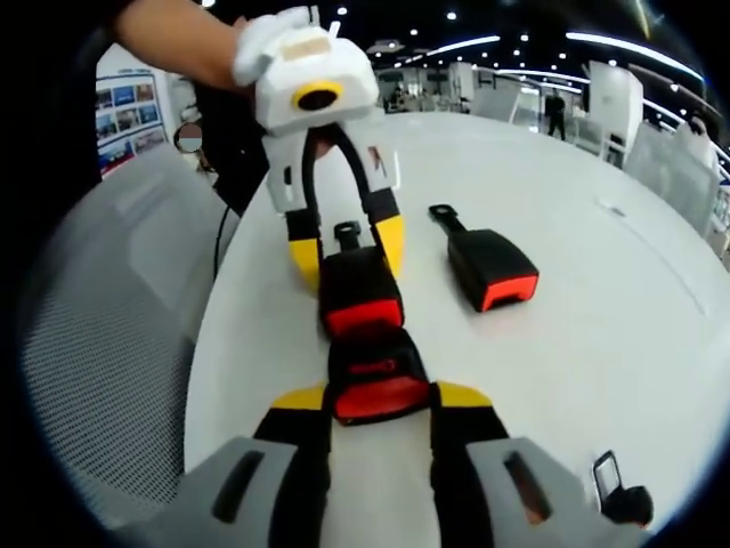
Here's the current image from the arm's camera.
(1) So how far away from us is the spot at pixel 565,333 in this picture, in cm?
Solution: 13.0 cm
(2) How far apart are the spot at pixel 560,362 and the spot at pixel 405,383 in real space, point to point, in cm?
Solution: 11.1 cm
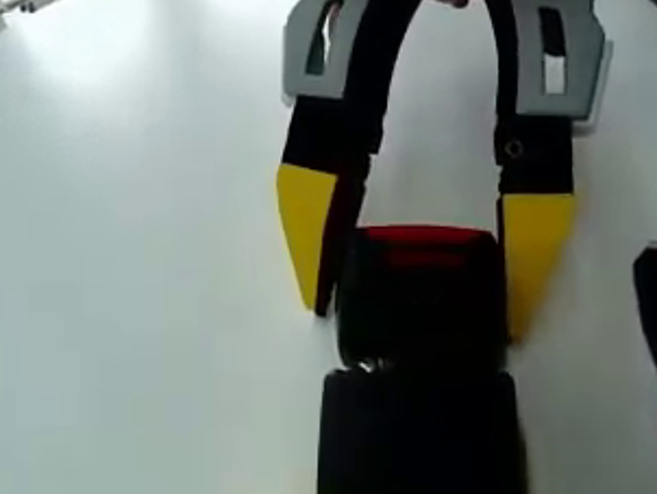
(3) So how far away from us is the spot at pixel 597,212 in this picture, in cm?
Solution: 17.0 cm
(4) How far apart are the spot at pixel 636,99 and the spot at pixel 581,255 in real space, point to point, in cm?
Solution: 13.4 cm
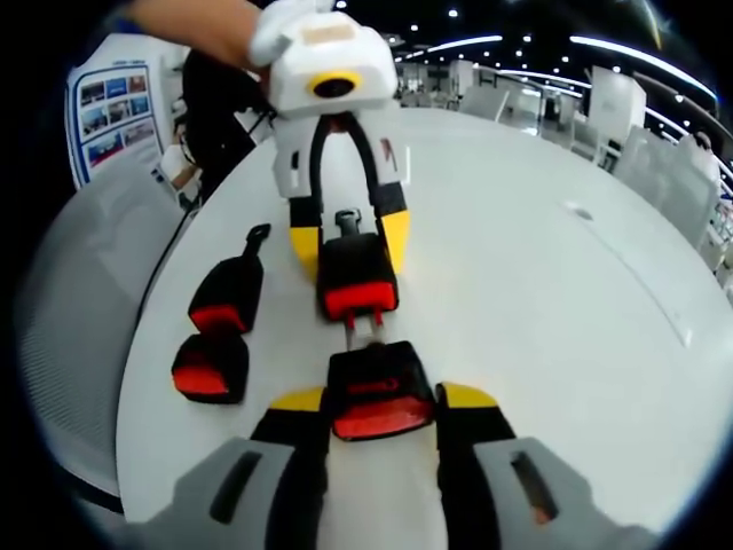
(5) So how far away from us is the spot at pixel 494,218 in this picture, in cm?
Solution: 25.0 cm
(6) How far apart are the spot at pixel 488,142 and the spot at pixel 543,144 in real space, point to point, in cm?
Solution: 34.0 cm
